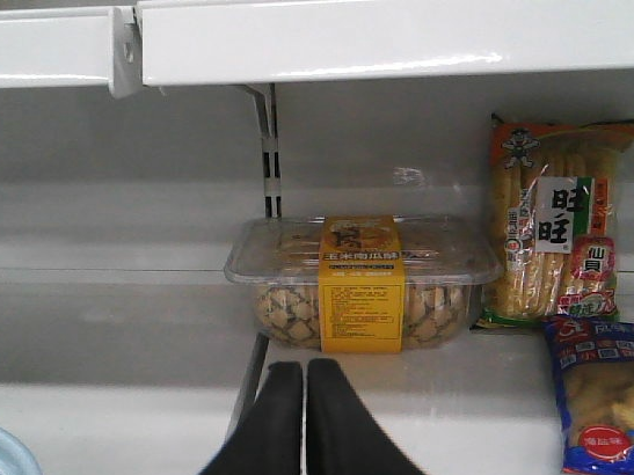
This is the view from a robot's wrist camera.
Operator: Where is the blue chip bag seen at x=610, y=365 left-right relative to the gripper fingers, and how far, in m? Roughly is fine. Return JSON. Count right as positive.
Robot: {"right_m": 0.23}
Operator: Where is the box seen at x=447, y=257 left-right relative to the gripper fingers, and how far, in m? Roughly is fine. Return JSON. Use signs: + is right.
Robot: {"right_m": 0.13}
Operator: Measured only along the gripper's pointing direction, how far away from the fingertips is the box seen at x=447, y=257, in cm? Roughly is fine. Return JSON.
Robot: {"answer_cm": 37}
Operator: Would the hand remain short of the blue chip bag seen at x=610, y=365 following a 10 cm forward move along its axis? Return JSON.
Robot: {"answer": true}
